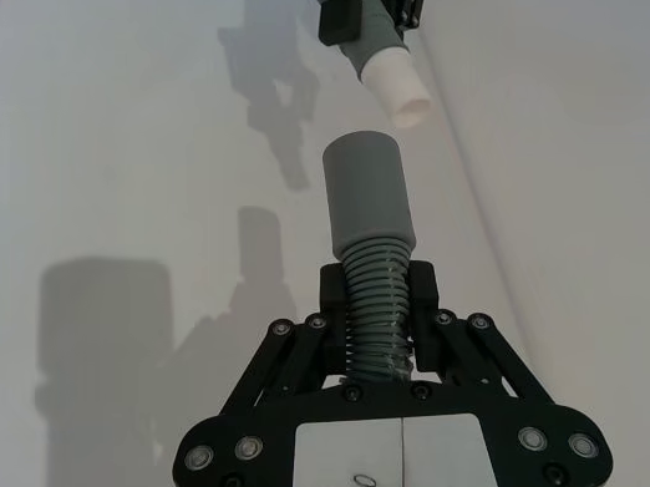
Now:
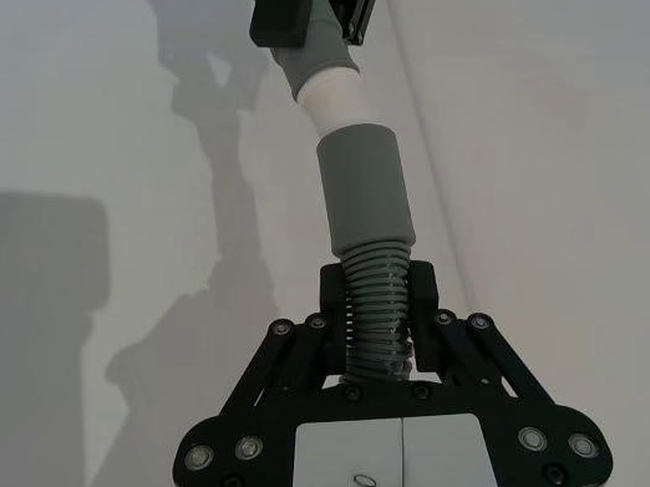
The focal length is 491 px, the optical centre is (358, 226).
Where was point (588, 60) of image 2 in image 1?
[618, 89]
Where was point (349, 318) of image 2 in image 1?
moved
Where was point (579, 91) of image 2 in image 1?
[613, 119]
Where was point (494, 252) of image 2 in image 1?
[546, 282]
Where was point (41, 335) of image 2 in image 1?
[137, 365]
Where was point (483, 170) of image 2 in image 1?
[528, 203]
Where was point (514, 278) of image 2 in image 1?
[570, 307]
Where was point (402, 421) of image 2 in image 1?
on the gripper
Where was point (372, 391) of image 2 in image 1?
on the gripper
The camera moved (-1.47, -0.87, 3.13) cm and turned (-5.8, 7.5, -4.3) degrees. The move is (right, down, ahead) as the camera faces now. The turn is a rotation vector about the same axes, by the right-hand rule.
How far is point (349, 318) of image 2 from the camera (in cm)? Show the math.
In image 1: it moved, so can't triangulate
Depth ≈ 16.2 cm
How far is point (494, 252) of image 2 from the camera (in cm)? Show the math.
In image 1: (546, 282)
Lens distortion: small
Without the rotation = (546, 282) rotated by (5.8, -7.5, 4.3) degrees = (472, 242)
Disparity in x = 472 - 494 = -22 px
Pixels from centre = 472 - 358 = 114 px
Depth = (focal length · move right - pixels from centre · move ahead) / disparity = (491 · (-1.47) - 114 · 3.13) / (-22) = (-721.77 - 356.82) / (-22) = -1078.59 / (-22) = 49.0 cm
